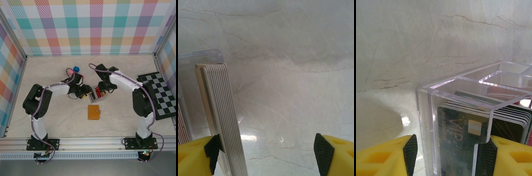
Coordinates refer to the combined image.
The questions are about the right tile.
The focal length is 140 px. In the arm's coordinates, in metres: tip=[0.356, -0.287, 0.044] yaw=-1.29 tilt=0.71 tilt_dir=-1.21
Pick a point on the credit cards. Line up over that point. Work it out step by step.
Credit cards: pixel (461, 128)
Spot straight below the gripper: (435, 130)
Gap right in the picture ≈ 0.008 m
Gap up in the picture ≈ 0.009 m
Picture right, in the arm's axes = (cos(yaw), sin(yaw)) = (cos(-1.29), sin(-1.29)) = (0.277, -0.961)
Picture up, in the arm's axes = (-sin(yaw), cos(yaw)) = (0.961, 0.277)
Move = gap right × picture right + gap up × picture up = 0.008 × (0.277, -0.961) + 0.009 × (0.961, 0.277) = (0.011, -0.005) m
Target = tip + move = (0.356, -0.287) + (0.011, -0.005) = (0.367, -0.292) m
Distance to move = √(0.011² + (-0.005)²) = 0.012 m
Lined up already (within 0.02 m)? 0.012 < 0.02, so yes
